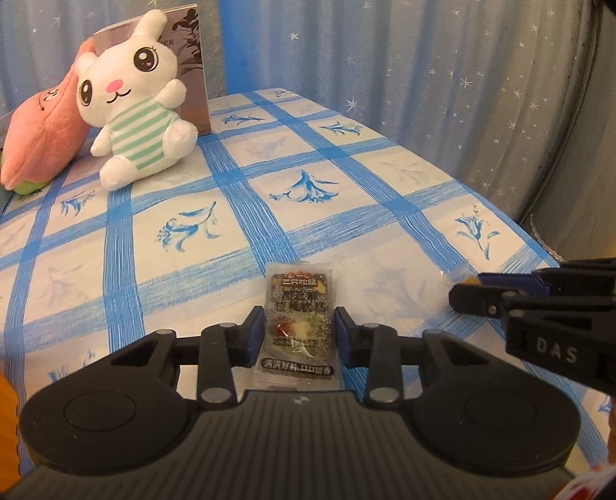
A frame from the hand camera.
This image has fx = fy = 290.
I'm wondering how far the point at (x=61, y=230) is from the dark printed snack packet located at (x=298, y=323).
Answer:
The dark printed snack packet located at (x=298, y=323) and the point at (x=61, y=230) are 26.3 centimetres apart.
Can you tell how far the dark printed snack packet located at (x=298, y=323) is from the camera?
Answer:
Relative to the camera, the dark printed snack packet located at (x=298, y=323) sits at a depth of 14.3 centimetres.
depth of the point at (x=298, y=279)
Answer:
From the viewpoint of this photo, the point at (x=298, y=279) is 16.1 centimetres away.
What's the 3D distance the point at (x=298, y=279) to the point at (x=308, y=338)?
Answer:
Straight-line distance, the point at (x=298, y=279) to the point at (x=308, y=338): 3.6 centimetres.
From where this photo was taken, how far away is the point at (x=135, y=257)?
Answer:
The point at (x=135, y=257) appears at a camera distance of 19.9 centimetres.
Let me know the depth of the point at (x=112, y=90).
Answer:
The picture puts the point at (x=112, y=90) at a depth of 20.8 centimetres.
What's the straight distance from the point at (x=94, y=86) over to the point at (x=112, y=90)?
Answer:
Going straight from the point at (x=94, y=86) to the point at (x=112, y=90) covers 2.5 centimetres.
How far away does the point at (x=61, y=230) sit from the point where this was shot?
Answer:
The picture puts the point at (x=61, y=230) at a depth of 21.9 centimetres.
